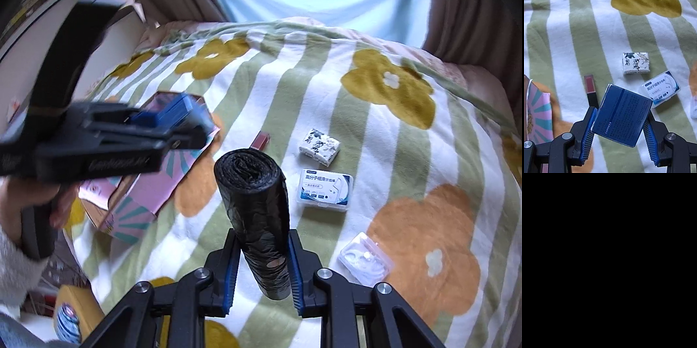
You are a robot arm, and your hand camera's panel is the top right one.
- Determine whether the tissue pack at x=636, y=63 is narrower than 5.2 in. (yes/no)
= Yes.
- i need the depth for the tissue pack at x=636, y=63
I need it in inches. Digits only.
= 12.5
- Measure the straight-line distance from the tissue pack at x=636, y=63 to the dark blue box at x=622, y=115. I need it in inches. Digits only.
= 9.2
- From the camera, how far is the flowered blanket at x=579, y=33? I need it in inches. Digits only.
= 13.6
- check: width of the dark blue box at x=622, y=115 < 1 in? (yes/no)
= No.
